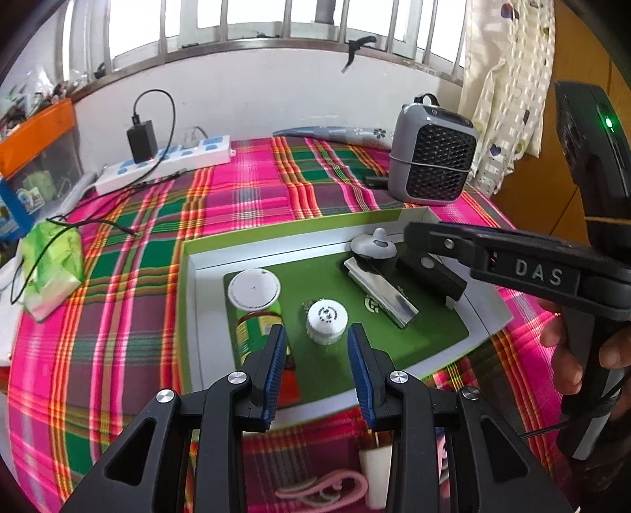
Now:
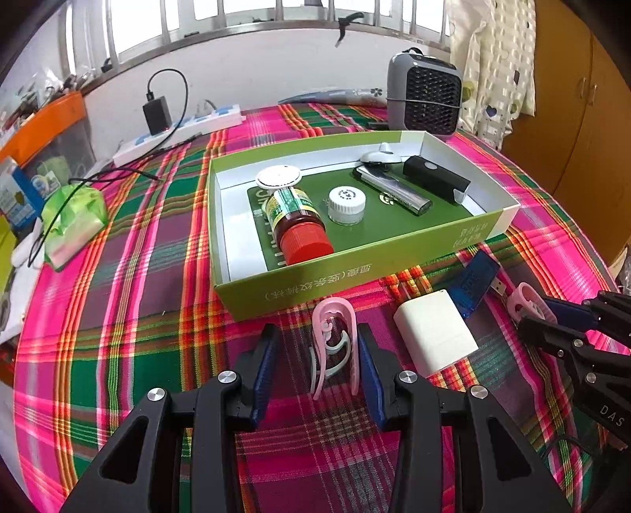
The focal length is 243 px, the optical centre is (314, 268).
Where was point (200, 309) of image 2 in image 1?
hidden
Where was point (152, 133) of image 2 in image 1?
[136, 161]
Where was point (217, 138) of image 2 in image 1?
[201, 180]
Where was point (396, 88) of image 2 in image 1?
[403, 147]
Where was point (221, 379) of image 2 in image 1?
on the gripper
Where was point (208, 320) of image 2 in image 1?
hidden
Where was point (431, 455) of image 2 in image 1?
on the gripper
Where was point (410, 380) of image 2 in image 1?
on the gripper
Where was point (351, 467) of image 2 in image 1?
out of view
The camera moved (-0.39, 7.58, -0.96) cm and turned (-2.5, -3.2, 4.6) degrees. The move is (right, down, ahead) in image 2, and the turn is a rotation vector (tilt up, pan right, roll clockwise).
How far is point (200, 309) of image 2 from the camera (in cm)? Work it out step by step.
In image 1: hidden, so can't triangulate
Estimated depth ≈ 13.5 cm
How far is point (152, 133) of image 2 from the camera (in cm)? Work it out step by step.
In image 1: (136, 161)
Lens distortion: too large to triangulate
Estimated depth ≈ 31.2 cm
